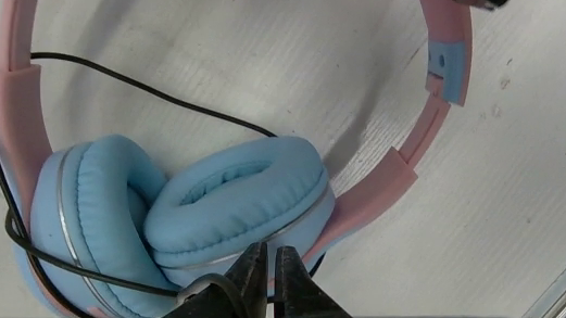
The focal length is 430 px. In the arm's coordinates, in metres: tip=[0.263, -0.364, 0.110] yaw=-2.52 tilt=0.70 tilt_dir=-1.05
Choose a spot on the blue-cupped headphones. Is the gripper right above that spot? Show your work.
Blue-cupped headphones: pixel (233, 208)
Where the gripper would land: (270, 242)
Error right in the picture: about -0.014 m
Error up in the picture: about 0.013 m
Picture right, in the arm's axes = (cos(yaw), sin(yaw)) = (cos(-2.52), sin(-2.52)) = (-0.813, -0.582)
Picture up, in the arm's axes = (-sin(yaw), cos(yaw)) = (0.582, -0.813)
Move = error right * picture right + error up * picture up = -0.014 * (-0.813, -0.582) + 0.013 * (0.582, -0.813) = (0.019, -0.002) m
Target = tip + move = (0.263, -0.364) + (0.019, -0.002) = (0.282, -0.366) m
Distance to move = sqrt(0.019^2 + (-0.002)^2) = 0.019 m
Lined up (within 0.02 m)? 0.019 < 0.02, so yes
